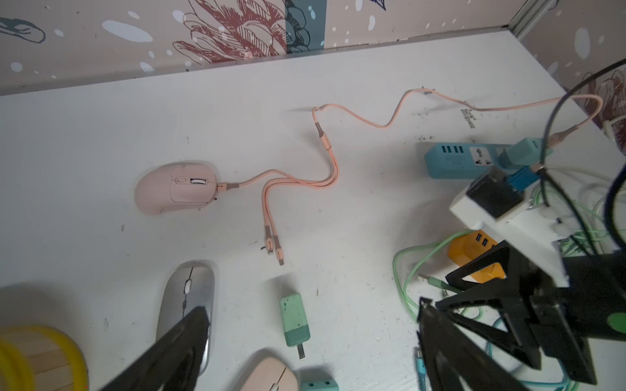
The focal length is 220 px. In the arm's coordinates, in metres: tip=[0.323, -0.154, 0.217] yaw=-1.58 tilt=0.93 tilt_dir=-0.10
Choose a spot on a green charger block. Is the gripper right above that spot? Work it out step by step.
Green charger block: pixel (292, 307)
Where the gripper would land: (294, 310)
Gap right in the picture ≈ -0.003 m
Gap up in the picture ≈ 0.004 m
Picture right, in the arm's axes = (cos(yaw), sin(yaw)) = (cos(-1.58), sin(-1.58)) = (-0.009, -1.000)
Picture up, in the arm's axes = (-sin(yaw), cos(yaw)) = (1.000, -0.009)
Move = gap right × picture right + gap up × picture up = -0.003 × (-0.009, -1.000) + 0.004 × (1.000, -0.009) = (0.004, 0.003) m
Goal = tip + move = (0.323, -0.154) + (0.004, 0.003) = (0.327, -0.151) m
Length of the move = √(0.004² + 0.003²) = 0.005 m
Lined up (within 0.02 m)? 0.005 < 0.02, so yes
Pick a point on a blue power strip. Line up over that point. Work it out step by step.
Blue power strip: pixel (453, 160)
Where the gripper would land: (294, 310)
Gap right in the picture ≈ 0.251 m
Gap up in the picture ≈ 0.202 m
Picture right, in the arm's axes = (cos(yaw), sin(yaw)) = (cos(-1.58), sin(-1.58)) = (-0.009, -1.000)
Picture up, in the arm's axes = (-sin(yaw), cos(yaw)) = (1.000, -0.009)
Move = gap right × picture right + gap up × picture up = 0.251 × (-0.009, -1.000) + 0.202 × (1.000, -0.009) = (0.200, -0.253) m
Goal = tip + move = (0.323, -0.154) + (0.200, -0.253) = (0.523, -0.407) m
Length of the move = √(0.200² + (-0.253)²) = 0.323 m
Lined up before moving (within 0.02 m)? 0.323 ≥ 0.02, so no
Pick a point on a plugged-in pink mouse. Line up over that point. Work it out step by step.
Plugged-in pink mouse: pixel (181, 186)
Where the gripper would land: (294, 310)
Gap right in the picture ≈ -0.154 m
Gap up in the picture ≈ 0.140 m
Picture right, in the arm's axes = (cos(yaw), sin(yaw)) = (cos(-1.58), sin(-1.58)) = (-0.009, -1.000)
Picture up, in the arm's axes = (-sin(yaw), cos(yaw)) = (1.000, -0.009)
Move = gap right × picture right + gap up × picture up = -0.154 × (-0.009, -1.000) + 0.140 × (1.000, -0.009) = (0.141, 0.153) m
Goal = tip + move = (0.323, -0.154) + (0.141, 0.153) = (0.464, -0.001) m
Length of the move = √(0.141² + 0.153²) = 0.208 m
Lined up before moving (within 0.02 m)? 0.208 ≥ 0.02, so no
